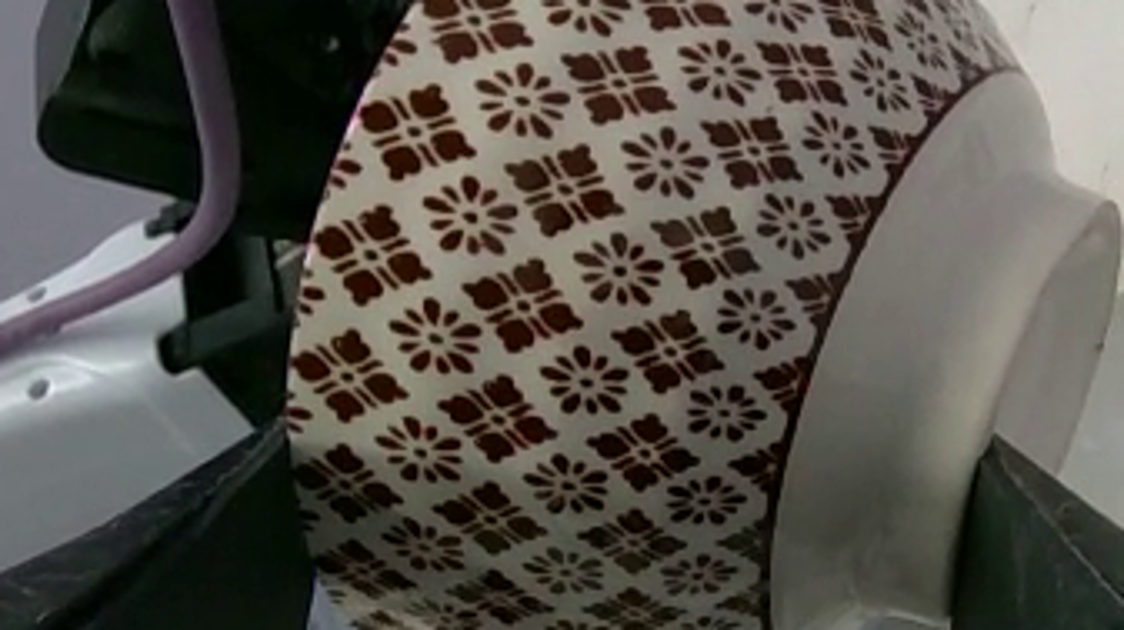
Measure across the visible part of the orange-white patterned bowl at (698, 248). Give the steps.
Physical span ≈ 7.0 cm
Opposite edges: (359, 114), (967, 494)
Apparent span = √((967 − 359)² + (494 − 114)²) = 717 px
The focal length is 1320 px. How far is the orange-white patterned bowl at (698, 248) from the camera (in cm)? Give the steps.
Distance from the camera = focal length × physical span ÷ apparent span = 1320 × 7.0 ÷ 717 = 12.9 cm
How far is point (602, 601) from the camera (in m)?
0.13
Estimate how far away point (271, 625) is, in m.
0.13
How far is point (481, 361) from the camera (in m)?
0.12
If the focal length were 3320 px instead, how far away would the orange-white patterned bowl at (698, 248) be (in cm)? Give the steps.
Distance from the camera = focal length × physical span ÷ apparent span = 3320 × 7.0 ÷ 717 = 32.4 cm
